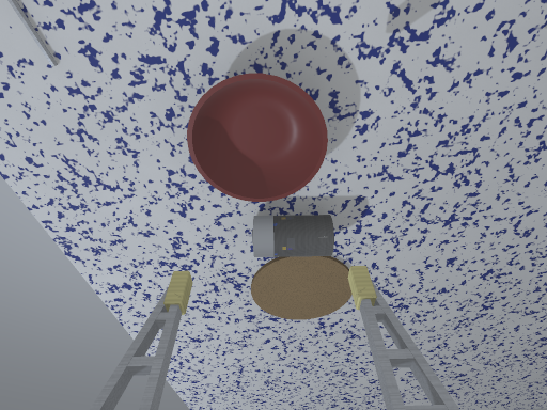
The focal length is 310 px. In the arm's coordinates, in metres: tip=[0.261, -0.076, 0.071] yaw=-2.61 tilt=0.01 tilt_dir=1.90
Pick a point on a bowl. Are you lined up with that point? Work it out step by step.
Bowl: at (256, 137)
Going straight down, the gripper lands at: (269, 152)
Offset right in the picture ≈ -0.008 m
Offset up in the picture ≈ 0.012 m
Picture right, in the arm's axes = (cos(yaw), sin(yaw)) = (cos(-2.61), sin(-2.61)) = (-0.862, -0.507)
Picture up, in the arm's axes = (-sin(yaw), cos(yaw)) = (0.507, -0.862)
Move = offset right × picture right + offset up × picture up = -0.008 × (-0.862, -0.507) + 0.012 × (0.507, -0.862) = (0.013, -0.006) m
New position = tip + move = (0.261, -0.076) + (0.013, -0.006) = (0.274, -0.082) m
Length of the move = √(0.013² + (-0.006)²) = 0.014 m
Lined up (within 0.02 m)? 0.014 < 0.02, so yes
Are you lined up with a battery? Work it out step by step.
Battery: at (293, 236)
Going straight down, the gripper lands at: (269, 152)
Offset right in the picture ≈ 0.015 m
Offset up in the picture ≈ -0.057 m
Picture right, in the arm's axes = (cos(yaw), sin(yaw)) = (cos(-2.61), sin(-2.61)) = (-0.862, -0.507)
Picture up, in the arm's axes = (-sin(yaw), cos(yaw)) = (0.507, -0.862)
Move = offset right × picture right + offset up × picture up = 0.015 × (-0.862, -0.507) + (-0.057) × (0.507, -0.862) = (-0.042, 0.042) m
New position = tip + move = (0.261, -0.076) + (-0.042, 0.042) = (0.219, -0.034) m
Length of the move = √((-0.042)² + 0.042²) = 0.059 m
Lined up (within 0.02 m)? 0.059 ≥ 0.02, so no
